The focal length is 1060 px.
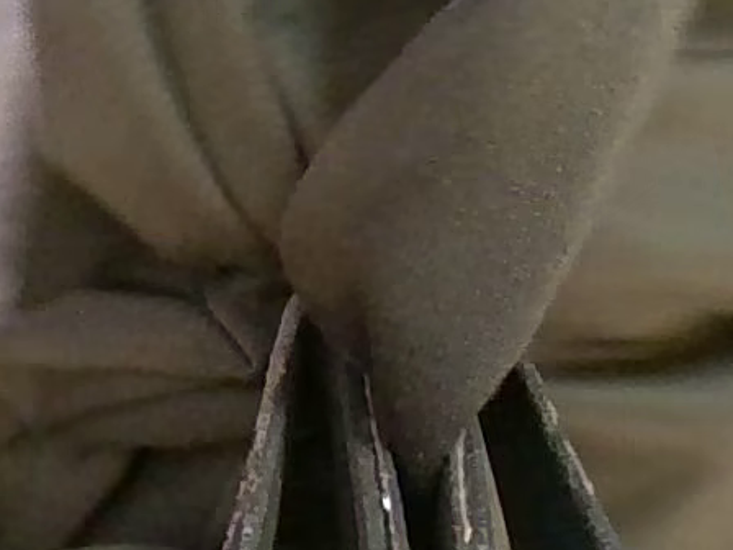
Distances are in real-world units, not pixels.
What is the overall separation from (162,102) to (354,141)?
1.31 inches

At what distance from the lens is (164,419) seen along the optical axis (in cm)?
17.1

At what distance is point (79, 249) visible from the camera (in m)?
0.212

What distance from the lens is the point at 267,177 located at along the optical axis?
15.1 centimetres

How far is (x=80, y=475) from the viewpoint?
17.7cm

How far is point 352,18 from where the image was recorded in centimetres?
15.1

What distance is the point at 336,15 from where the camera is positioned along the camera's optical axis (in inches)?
5.93

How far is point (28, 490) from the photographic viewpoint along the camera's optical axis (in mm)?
179

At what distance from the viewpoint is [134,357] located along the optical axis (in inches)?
6.57

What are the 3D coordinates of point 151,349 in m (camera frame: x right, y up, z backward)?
(-0.035, -0.012, -0.167)

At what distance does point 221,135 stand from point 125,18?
21mm

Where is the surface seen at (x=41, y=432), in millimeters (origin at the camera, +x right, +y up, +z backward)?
(-57, -27, -177)

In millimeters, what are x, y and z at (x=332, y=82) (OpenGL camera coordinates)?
(-5, 27, -150)

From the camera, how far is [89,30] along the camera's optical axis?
0.152 meters
